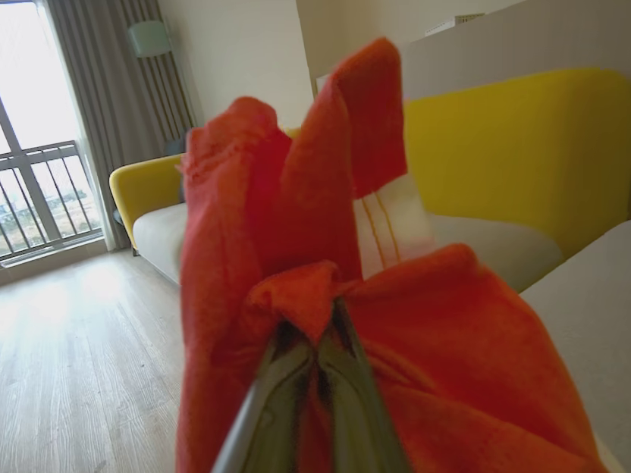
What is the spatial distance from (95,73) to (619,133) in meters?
3.48

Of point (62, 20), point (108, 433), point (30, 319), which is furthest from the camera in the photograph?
point (62, 20)

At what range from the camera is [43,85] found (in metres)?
3.11

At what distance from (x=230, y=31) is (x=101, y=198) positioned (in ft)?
5.71

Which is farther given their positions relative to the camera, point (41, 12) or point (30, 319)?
point (41, 12)

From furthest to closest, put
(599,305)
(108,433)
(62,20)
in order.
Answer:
(62,20)
(108,433)
(599,305)

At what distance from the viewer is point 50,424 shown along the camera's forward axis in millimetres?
1071

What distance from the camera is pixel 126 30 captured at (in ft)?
10.17

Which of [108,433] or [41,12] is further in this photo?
[41,12]

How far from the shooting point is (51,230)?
3.21 meters

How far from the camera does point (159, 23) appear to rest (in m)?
2.97

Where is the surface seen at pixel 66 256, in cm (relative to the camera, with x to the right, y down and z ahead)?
(-206.4, 16.8, 306.3)

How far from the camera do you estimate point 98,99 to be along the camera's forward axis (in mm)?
3040

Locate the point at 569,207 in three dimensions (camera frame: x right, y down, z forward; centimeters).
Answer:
(51.8, -5.9, 76.4)

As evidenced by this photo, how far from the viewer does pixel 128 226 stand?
253.2cm

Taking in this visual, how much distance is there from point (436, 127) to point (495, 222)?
33.7 centimetres

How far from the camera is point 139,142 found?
322.0cm

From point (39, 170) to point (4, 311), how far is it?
4.762 feet

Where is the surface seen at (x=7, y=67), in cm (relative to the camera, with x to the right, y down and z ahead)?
(-249.4, -136.8, 295.2)

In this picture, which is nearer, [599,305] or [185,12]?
[599,305]

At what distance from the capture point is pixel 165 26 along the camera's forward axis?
3.22m

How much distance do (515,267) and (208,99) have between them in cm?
280.8

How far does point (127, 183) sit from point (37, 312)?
906mm
